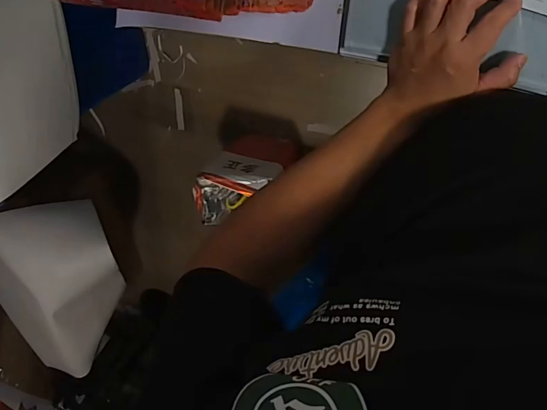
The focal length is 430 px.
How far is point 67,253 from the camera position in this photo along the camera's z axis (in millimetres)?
1510

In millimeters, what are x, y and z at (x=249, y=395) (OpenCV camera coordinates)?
(-16, 94, 199)

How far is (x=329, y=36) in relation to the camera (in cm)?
41.9

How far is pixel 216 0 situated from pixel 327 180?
0.589 ft

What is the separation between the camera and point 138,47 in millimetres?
1595

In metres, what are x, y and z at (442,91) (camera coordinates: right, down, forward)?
(0.144, -0.098, 0.341)

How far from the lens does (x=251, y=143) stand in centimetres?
170.3

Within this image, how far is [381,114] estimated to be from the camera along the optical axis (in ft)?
1.25

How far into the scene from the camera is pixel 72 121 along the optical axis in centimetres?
119.6

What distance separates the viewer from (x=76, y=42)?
161.8cm

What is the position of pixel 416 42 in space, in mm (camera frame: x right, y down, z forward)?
(122, -143, 342)

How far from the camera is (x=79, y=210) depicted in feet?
5.39

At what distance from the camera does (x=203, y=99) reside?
5.210 feet
